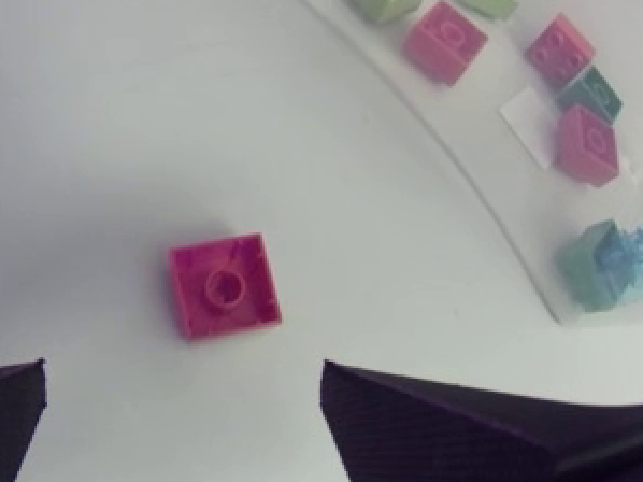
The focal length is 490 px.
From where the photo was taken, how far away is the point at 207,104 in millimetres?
200

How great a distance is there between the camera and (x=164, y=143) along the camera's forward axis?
189 millimetres

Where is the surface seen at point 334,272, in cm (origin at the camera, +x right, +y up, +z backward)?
(0.5, -1.2, -19.3)

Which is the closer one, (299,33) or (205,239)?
(205,239)

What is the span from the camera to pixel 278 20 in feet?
0.739

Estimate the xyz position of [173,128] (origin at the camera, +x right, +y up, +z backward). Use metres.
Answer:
(-0.060, 0.047, -0.192)

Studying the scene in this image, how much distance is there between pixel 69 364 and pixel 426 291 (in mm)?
143

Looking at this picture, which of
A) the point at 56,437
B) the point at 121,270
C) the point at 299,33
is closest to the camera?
the point at 56,437

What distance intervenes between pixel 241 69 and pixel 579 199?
17.9 cm

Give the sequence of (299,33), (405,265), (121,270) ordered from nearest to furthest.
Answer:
(121,270) → (405,265) → (299,33)

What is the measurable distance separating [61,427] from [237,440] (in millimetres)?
64

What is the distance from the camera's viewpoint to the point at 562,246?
0.722 feet

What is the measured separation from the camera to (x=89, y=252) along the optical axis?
0.167 m

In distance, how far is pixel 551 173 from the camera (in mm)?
234

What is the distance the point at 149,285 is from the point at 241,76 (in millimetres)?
102

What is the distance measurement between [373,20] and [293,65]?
0.053 metres

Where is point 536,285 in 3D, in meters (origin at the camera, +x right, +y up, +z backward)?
(0.105, -0.020, -0.219)

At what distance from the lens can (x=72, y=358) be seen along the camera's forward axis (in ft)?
0.506

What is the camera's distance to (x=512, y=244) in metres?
0.221

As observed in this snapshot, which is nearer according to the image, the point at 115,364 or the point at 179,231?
the point at 115,364

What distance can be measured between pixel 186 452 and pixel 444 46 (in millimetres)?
200

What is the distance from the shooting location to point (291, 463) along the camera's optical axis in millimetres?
166

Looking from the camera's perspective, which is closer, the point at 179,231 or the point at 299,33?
the point at 179,231
